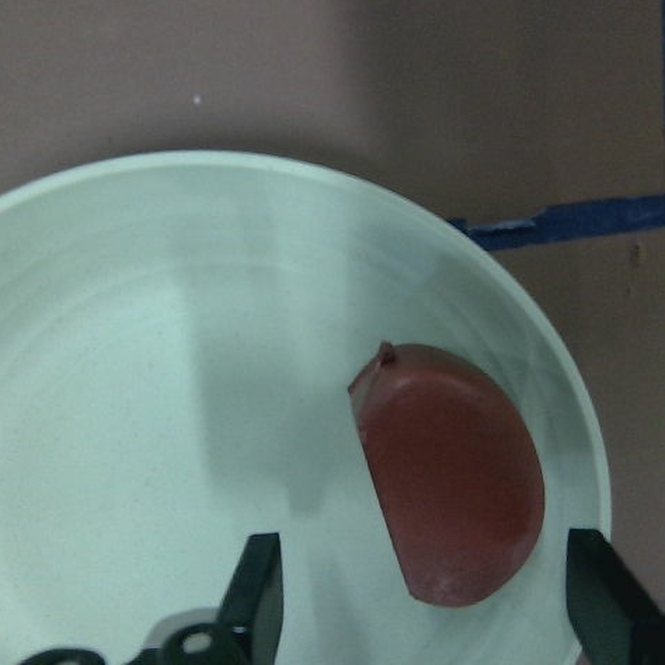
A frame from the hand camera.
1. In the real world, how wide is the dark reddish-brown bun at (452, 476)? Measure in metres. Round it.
0.04 m
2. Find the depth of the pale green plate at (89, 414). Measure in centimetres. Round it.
17 cm
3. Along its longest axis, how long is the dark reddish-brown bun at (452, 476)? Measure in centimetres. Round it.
6 cm
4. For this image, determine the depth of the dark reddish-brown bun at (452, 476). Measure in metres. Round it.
0.15 m
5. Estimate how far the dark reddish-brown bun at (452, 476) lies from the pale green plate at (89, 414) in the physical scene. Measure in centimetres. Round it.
10 cm
